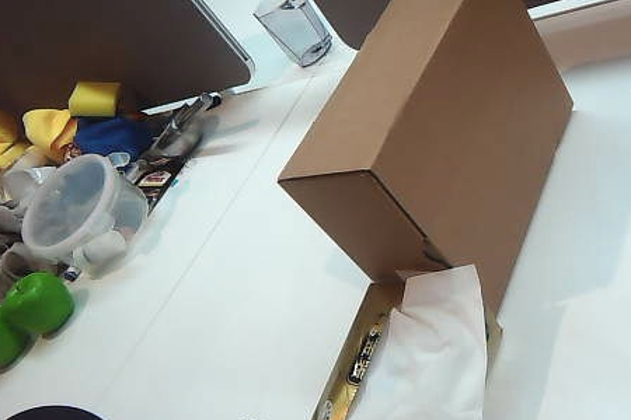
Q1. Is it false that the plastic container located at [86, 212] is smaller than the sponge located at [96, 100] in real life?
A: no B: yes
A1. B

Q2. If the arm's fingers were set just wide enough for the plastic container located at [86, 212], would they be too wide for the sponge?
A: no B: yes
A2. B

